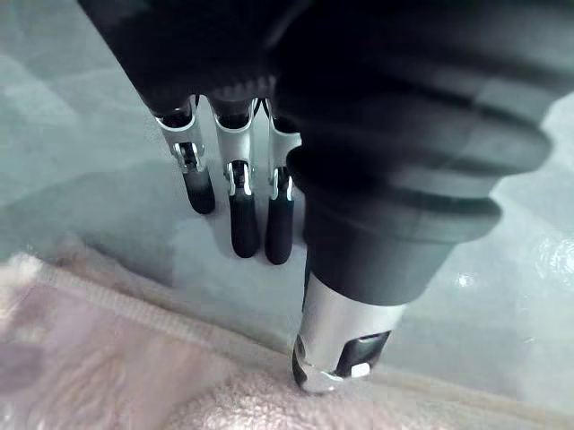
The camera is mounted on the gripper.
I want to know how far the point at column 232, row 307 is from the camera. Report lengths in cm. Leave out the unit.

12.3

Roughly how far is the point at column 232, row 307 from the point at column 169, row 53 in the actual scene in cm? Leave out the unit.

9.7

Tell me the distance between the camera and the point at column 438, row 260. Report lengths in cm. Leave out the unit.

6.5

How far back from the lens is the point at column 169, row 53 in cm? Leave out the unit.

6.7

